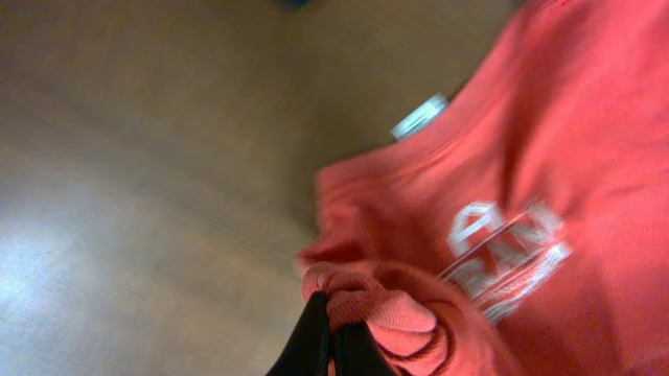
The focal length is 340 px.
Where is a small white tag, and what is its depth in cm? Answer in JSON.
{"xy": [429, 111], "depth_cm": 23.4}
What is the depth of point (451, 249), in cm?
23.9
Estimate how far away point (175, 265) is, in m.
0.24
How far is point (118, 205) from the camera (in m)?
0.23
